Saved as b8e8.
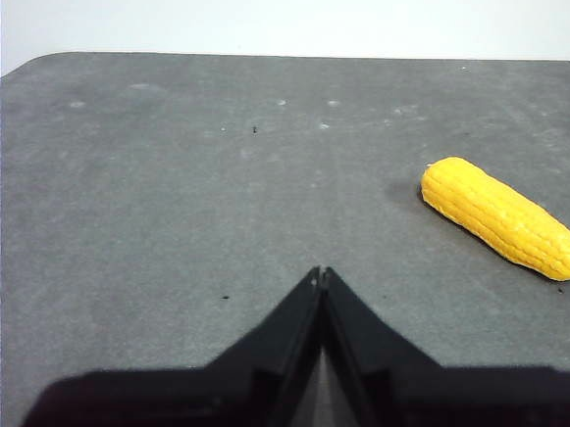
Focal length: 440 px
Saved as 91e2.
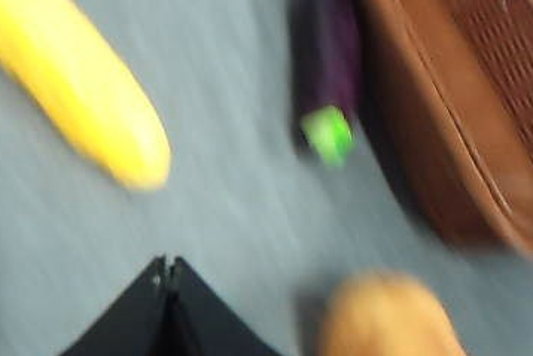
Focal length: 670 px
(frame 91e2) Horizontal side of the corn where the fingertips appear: right
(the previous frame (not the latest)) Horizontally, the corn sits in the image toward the right.
